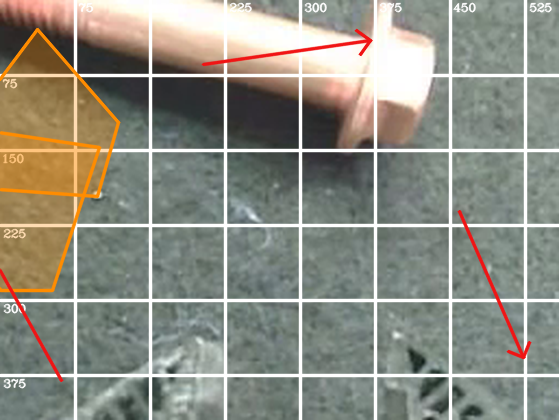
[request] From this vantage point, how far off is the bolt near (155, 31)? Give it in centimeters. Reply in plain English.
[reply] The bolt near (155, 31) sits about 13.8 cm away.
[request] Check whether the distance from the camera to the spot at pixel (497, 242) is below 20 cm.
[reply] yep
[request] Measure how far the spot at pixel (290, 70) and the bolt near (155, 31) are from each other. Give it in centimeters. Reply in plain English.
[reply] Just about 2.0 cm.
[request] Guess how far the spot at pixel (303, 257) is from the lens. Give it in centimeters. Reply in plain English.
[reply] About 14.8 cm from the camera.
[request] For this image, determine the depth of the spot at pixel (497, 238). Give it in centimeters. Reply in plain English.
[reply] 15.3 cm.
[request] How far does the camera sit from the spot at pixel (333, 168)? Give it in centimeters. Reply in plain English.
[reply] I'd say 15.0 cm.
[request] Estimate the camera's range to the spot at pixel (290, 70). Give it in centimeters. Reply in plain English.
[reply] Its depth is about 14.0 cm.
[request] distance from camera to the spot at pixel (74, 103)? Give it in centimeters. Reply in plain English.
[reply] Estimated at 14.3 cm.
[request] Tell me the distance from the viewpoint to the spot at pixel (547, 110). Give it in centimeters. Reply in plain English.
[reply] Roughly 15.7 cm from the viewpoint.
